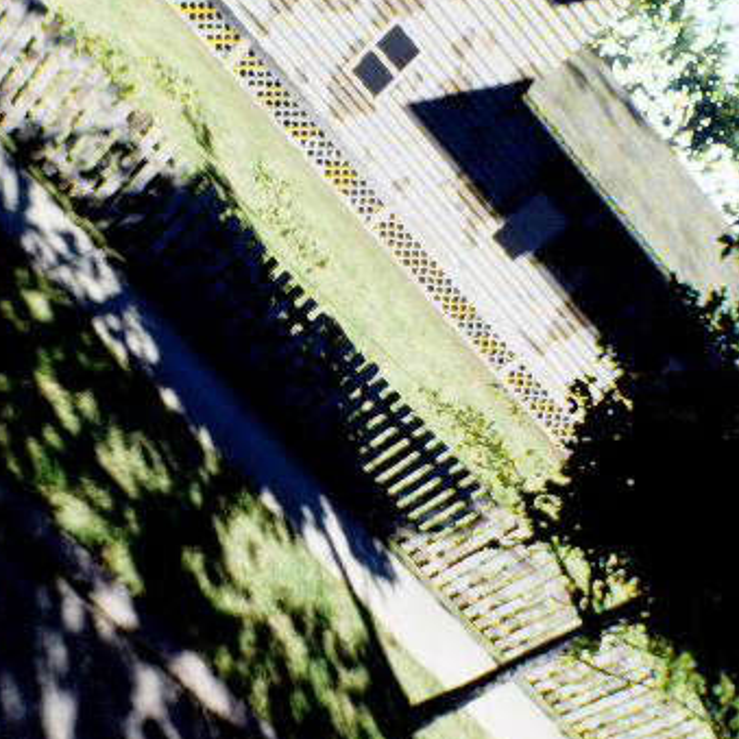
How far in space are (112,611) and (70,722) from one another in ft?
2.47

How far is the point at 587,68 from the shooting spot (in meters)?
18.6

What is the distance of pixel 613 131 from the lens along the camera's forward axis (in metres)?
17.6

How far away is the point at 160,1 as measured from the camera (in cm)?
1538

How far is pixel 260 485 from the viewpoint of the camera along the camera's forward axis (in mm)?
6631

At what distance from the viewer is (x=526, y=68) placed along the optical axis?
1554cm

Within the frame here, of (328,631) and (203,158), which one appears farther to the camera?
(203,158)

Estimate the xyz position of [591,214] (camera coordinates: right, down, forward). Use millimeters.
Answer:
(4944, -3499, 16582)

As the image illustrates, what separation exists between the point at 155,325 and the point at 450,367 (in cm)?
949

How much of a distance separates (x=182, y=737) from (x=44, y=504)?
1.75m

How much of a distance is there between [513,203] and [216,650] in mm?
13801

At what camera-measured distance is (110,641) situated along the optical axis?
434 cm

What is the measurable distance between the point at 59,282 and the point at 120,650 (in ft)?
10.8

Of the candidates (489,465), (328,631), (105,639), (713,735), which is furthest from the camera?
(713,735)

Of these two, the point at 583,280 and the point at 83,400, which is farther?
the point at 583,280

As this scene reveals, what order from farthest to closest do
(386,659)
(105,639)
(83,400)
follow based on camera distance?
(386,659)
(83,400)
(105,639)

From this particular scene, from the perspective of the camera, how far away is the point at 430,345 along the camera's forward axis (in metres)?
15.3

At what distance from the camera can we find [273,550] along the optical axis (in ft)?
20.2

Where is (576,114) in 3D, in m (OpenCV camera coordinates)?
(4.50, -5.65, 16.19)

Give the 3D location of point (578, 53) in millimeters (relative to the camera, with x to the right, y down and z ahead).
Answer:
(5261, -8104, 18735)

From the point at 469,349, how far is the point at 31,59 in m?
13.2

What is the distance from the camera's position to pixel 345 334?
1148 centimetres

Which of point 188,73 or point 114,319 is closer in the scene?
point 114,319
